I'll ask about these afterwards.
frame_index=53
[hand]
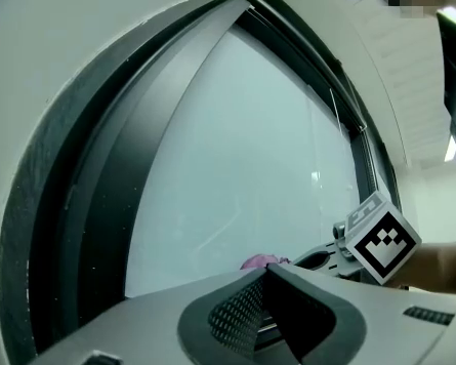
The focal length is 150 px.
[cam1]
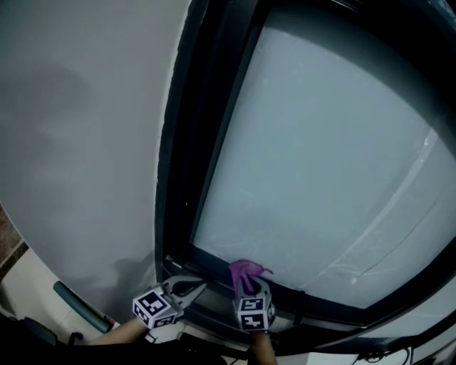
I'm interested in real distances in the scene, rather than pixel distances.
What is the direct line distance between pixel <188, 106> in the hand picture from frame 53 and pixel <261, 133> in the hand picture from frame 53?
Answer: 6.2 in
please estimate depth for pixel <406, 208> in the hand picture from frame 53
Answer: 61.7 in
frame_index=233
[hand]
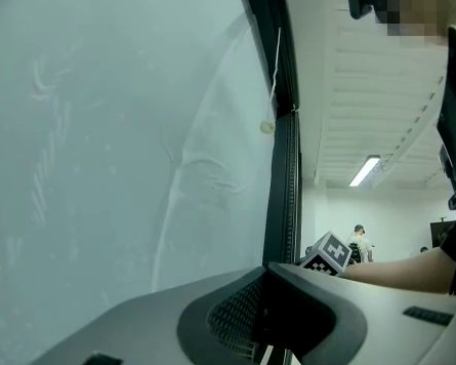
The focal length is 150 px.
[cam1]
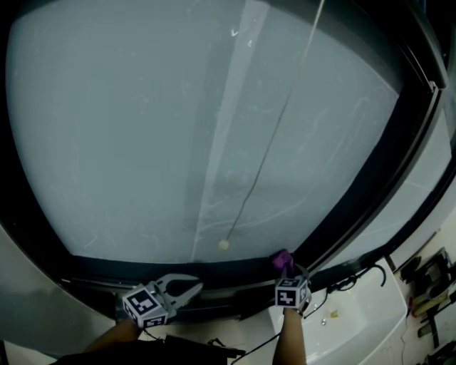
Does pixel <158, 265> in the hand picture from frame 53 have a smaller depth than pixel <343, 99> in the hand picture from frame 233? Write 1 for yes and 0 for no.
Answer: 1
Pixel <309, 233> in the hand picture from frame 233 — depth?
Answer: 102.9 in
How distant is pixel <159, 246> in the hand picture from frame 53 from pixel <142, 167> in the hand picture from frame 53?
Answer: 4.3 in
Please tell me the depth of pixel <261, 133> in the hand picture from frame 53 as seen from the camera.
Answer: 12.7 in
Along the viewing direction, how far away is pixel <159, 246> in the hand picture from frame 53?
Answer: 7.2 in
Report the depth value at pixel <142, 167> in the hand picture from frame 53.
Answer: 4.9 in
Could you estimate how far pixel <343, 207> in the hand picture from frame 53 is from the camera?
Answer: 17.4 in
